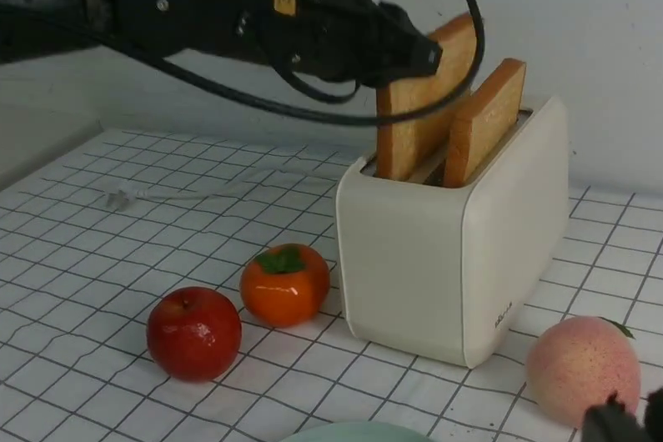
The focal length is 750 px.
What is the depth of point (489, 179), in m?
0.546
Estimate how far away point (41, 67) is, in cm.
129.3
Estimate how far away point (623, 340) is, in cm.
52.8
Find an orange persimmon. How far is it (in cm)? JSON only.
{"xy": [286, 273], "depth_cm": 68.6}
